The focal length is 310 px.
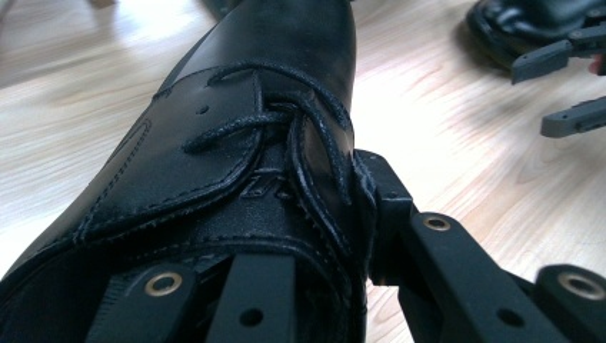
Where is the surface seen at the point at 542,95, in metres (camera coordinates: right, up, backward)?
(0.260, 0.083, -0.334)

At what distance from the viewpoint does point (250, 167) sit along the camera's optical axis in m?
0.077

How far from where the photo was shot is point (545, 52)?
24.3cm

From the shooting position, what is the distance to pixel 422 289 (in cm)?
7.2

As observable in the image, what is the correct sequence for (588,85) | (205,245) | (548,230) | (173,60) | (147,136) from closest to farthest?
(205,245) < (147,136) < (173,60) < (548,230) < (588,85)

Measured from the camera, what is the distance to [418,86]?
0.934 feet

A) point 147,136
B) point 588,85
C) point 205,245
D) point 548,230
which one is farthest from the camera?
point 588,85

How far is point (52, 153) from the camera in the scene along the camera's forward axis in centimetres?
18.0

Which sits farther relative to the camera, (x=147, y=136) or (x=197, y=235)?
(x=147, y=136)

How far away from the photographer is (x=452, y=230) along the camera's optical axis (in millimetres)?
72

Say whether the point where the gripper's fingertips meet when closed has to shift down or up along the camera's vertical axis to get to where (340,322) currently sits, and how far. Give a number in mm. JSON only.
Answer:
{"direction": "down", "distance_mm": 33}

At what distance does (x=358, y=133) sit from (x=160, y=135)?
0.178 meters

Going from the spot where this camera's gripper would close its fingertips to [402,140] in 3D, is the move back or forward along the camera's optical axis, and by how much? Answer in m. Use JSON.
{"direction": "forward", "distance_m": 0.145}

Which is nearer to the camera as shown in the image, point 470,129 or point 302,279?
point 302,279

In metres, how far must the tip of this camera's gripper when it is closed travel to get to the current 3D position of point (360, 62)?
0.196

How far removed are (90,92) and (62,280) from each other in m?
0.174

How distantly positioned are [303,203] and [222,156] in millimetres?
24

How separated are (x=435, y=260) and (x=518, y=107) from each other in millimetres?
329

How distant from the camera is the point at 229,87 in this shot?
9.9cm

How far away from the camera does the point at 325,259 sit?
7.0cm

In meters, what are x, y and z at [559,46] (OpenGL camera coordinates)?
(0.200, 0.098, -0.241)

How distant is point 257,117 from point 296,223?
0.104ft

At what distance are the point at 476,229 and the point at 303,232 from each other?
0.225 m

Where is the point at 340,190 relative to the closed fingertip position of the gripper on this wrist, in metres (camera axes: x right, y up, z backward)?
(0.000, -0.003, 0.028)

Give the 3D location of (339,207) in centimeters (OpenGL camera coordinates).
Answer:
(0.9, -0.9, -8.0)

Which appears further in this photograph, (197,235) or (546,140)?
(546,140)

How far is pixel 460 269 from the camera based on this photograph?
0.195 ft
